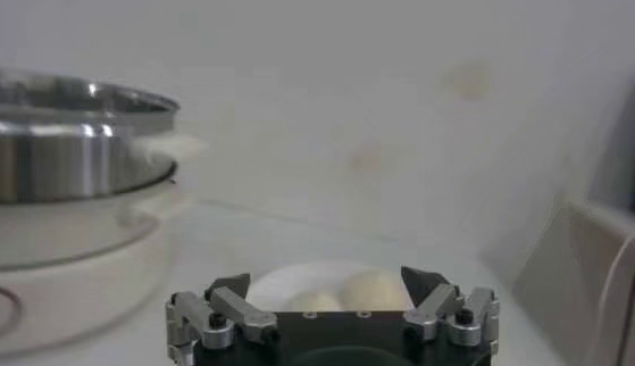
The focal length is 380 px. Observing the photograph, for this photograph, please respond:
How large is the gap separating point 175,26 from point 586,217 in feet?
2.544

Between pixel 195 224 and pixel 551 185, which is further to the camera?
pixel 551 185

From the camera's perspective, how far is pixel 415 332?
151 millimetres

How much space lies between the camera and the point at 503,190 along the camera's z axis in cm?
68.0

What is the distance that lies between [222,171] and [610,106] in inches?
27.28

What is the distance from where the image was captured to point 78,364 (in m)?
0.303

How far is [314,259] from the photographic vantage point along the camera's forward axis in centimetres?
63.0

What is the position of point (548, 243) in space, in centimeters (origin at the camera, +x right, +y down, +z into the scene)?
(41.9, 11.0, 68.0)

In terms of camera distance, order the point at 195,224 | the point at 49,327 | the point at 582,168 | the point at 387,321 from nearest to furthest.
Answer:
the point at 387,321
the point at 49,327
the point at 195,224
the point at 582,168

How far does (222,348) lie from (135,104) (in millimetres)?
412

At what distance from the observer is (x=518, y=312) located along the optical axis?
22.92 inches

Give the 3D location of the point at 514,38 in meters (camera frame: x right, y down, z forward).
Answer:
(0.328, -0.242, 0.632)

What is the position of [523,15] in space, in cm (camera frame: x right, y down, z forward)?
(33.9, -27.6, 62.4)

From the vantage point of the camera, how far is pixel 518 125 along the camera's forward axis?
2.160 feet

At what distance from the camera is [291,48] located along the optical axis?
0.663m

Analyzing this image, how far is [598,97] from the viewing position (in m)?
0.641

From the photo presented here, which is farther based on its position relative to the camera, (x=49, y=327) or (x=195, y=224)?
(x=195, y=224)

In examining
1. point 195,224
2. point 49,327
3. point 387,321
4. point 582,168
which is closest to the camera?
point 387,321

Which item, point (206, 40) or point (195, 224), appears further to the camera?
point (206, 40)

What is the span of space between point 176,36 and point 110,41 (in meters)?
0.128

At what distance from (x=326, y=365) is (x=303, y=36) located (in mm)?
617

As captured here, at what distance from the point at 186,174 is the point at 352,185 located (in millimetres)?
319

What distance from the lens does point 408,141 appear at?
676 millimetres
